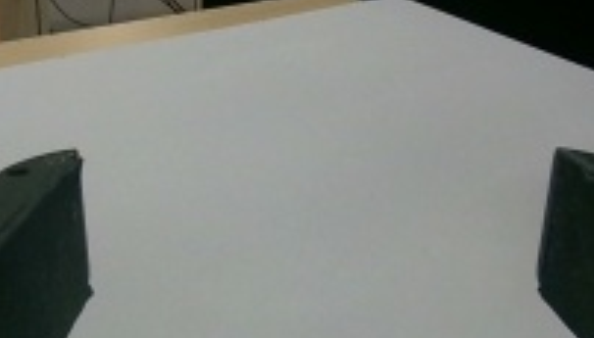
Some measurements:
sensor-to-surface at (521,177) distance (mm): 416
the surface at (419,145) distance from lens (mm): 436
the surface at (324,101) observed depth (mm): 472
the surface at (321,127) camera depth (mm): 438
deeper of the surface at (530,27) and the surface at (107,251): surface at (530,27)
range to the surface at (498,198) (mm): 392
